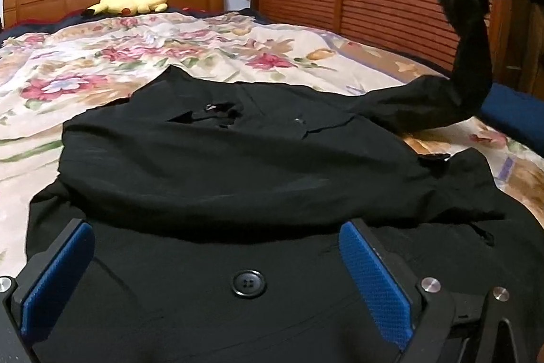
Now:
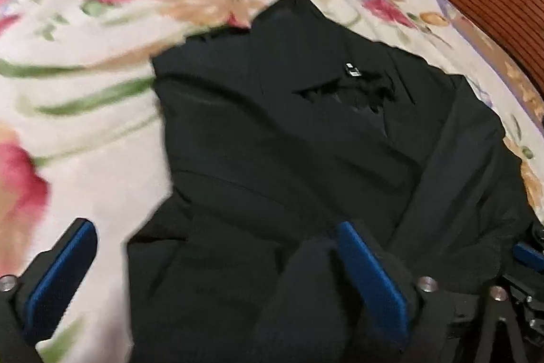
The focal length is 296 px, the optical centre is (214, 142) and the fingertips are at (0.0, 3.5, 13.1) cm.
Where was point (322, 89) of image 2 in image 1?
[177, 121]
